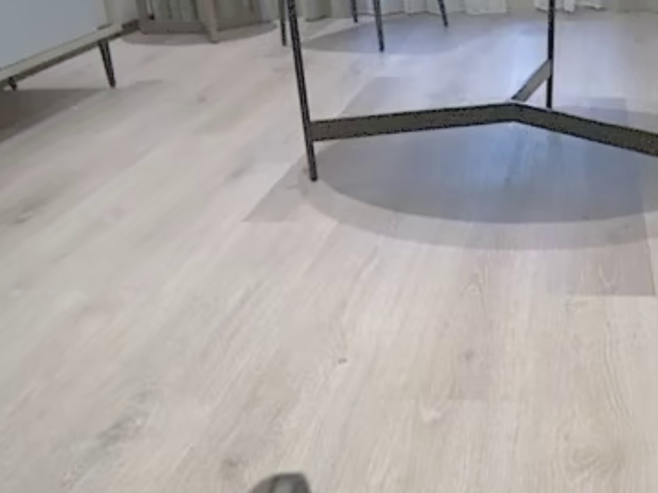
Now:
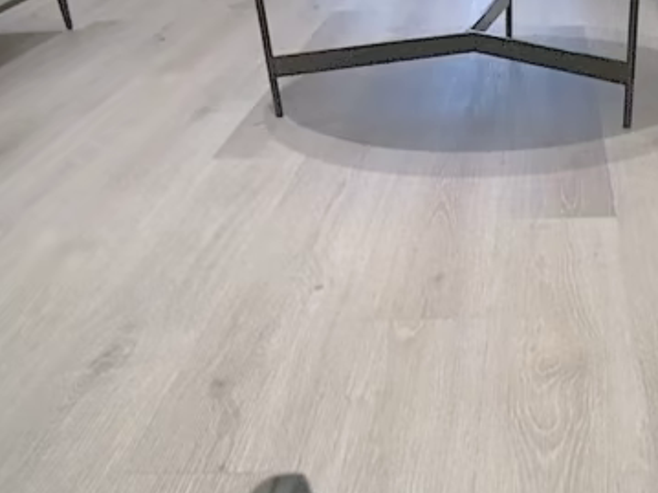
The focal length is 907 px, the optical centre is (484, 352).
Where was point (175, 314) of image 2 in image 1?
[190, 384]
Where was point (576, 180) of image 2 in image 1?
[614, 256]
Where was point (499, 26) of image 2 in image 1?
[539, 96]
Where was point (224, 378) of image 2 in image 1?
[236, 457]
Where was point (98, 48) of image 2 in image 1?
[138, 107]
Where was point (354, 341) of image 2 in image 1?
[376, 422]
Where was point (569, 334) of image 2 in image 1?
[605, 423]
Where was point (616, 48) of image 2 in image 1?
out of view
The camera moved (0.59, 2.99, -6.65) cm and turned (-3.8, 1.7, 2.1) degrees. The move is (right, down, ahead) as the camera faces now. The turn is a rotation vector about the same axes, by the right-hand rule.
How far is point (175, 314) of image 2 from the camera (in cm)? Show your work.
In image 1: (190, 384)
Lens distortion: small
With the camera's turn undone = (190, 384) rotated by (3.8, -1.7, -2.1) degrees = (160, 335)
Disparity in y = 335 - 314 = 21 px
Pixels from centre = 335 - 352 = -17 px
Depth = (focal length * move down - pixels from centre * move ahead) / disparity = (907 * 2.99 - (-17) * (-6.65)) / 21 = (2711.93 - 113.05) / 21 = 2598.88 / 21 = 123.8 cm
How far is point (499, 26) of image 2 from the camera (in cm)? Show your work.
In image 1: (539, 96)
Lens distortion: small
With the camera's turn undone = (539, 96) rotated by (3.8, -1.7, -2.1) degrees = (502, 29)
Disparity in x = 502 - 499 = 3 px, too small to triangulate
Depth: about 249.6 cm
